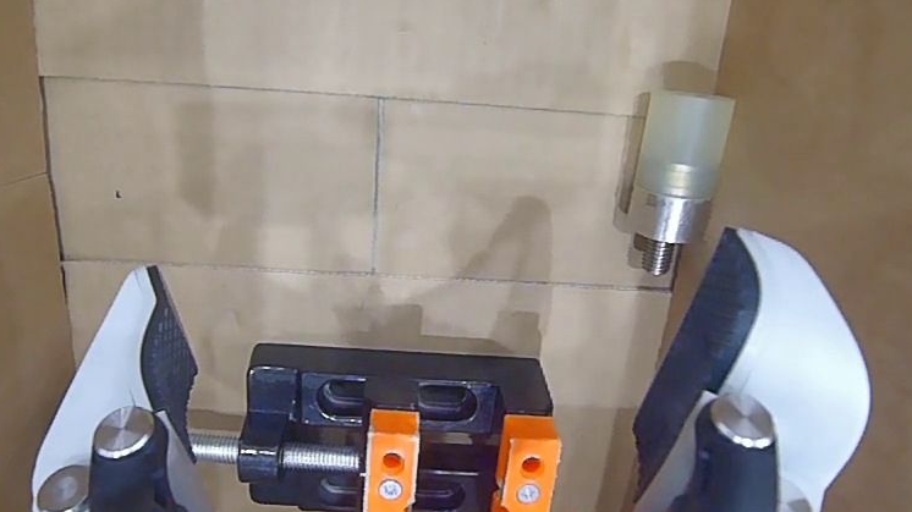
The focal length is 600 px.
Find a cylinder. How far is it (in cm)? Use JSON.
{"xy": [680, 153], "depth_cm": 18.3}
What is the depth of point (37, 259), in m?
0.194
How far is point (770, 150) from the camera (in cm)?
16.5
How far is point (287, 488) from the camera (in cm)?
20.9
